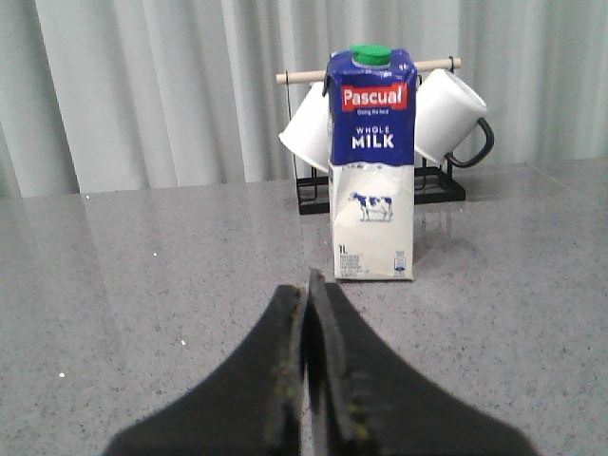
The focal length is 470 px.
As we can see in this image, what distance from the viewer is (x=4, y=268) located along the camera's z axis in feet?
1.757

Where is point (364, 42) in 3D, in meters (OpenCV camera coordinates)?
(0.092, -0.258, 0.727)

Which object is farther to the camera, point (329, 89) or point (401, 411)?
point (329, 89)

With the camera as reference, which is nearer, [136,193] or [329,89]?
[329,89]

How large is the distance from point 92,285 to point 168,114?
0.365 m

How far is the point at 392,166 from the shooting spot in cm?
39.9

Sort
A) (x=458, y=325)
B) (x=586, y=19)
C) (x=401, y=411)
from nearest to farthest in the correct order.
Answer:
(x=401, y=411), (x=458, y=325), (x=586, y=19)

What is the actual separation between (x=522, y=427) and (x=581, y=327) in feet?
0.401

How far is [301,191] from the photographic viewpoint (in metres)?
0.684

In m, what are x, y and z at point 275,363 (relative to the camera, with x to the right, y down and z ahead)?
(-0.005, 0.025, 0.075)

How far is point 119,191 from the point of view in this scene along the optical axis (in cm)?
79.6

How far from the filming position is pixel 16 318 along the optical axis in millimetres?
427

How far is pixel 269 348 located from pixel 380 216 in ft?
1.116

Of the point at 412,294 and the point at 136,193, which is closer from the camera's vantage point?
the point at 412,294

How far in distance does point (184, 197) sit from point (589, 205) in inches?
22.12

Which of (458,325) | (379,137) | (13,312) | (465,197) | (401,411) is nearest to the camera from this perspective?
(401,411)

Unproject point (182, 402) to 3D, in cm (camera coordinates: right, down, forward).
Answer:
(-1.6, 2.6, 6.3)

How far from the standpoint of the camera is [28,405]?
0.318m

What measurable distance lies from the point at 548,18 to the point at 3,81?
849 mm

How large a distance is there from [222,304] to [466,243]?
0.264 m

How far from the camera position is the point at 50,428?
0.296 metres

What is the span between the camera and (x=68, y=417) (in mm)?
304

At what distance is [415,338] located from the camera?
35.3 centimetres
